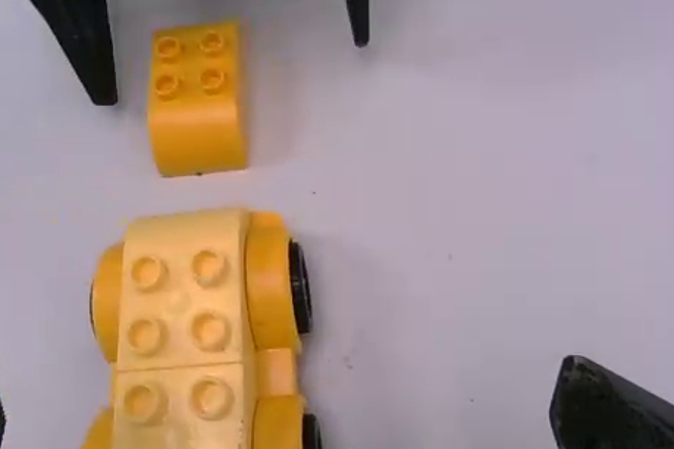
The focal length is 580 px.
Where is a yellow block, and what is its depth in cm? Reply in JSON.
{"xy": [196, 87], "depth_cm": 19.8}
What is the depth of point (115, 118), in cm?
22.4
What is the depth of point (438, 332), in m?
0.17
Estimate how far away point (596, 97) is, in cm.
19.5
